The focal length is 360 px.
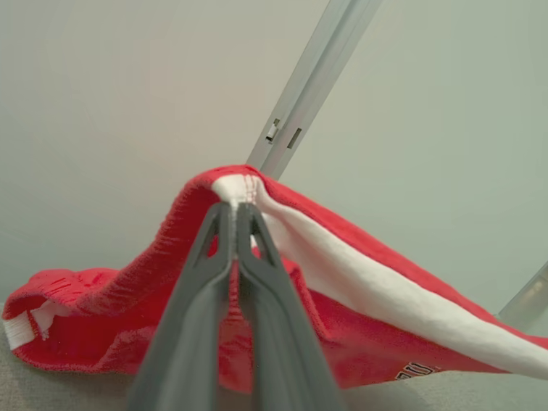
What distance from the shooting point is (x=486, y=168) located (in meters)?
0.788

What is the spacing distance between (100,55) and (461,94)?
58.6cm

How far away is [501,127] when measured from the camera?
743mm

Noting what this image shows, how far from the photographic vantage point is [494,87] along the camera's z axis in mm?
677

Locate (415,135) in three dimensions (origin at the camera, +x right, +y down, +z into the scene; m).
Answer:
(0.243, -0.122, 0.653)

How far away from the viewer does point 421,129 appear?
0.652 meters

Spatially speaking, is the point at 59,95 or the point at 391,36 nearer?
the point at 59,95

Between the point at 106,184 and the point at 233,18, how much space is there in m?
0.266

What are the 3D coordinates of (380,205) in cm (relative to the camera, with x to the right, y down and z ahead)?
(19.7, -0.1, 70.5)

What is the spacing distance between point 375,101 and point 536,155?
490 millimetres

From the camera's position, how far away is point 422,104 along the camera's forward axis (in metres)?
0.623

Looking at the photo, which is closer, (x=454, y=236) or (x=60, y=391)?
(x=60, y=391)

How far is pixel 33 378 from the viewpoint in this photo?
0.176 meters

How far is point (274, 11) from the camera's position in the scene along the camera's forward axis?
0.433m

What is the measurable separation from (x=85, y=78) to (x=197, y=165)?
18.2cm

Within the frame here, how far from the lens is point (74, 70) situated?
1.190 feet

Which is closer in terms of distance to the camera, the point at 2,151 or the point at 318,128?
the point at 2,151

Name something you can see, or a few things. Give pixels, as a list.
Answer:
- red garment (371,295)
